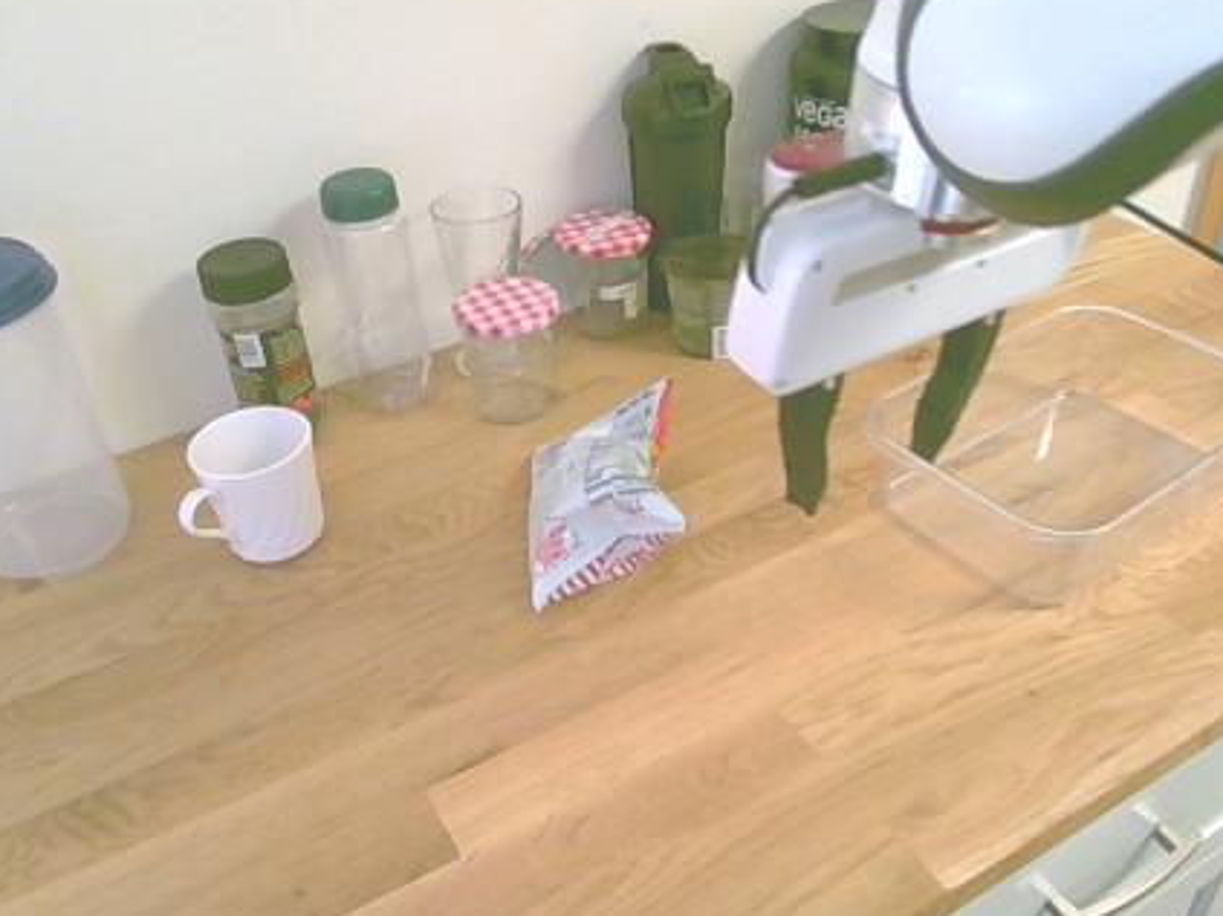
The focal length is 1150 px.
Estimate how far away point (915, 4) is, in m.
0.352
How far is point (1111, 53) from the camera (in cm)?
30.4
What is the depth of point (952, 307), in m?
0.536
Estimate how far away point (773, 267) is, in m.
0.473
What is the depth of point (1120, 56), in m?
0.303
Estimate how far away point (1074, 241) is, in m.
0.558
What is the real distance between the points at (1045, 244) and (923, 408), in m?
0.110
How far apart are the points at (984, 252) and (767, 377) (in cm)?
12.4
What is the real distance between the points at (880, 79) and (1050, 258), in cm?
15.1
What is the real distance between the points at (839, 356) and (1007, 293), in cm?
10.7
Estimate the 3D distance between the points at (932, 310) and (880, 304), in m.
0.038
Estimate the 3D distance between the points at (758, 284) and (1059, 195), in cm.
16.0
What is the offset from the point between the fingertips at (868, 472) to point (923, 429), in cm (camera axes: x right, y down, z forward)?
3.3, -2.4, 1.1
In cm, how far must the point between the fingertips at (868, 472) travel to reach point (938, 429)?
4.4
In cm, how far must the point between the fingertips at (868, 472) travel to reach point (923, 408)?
4.7
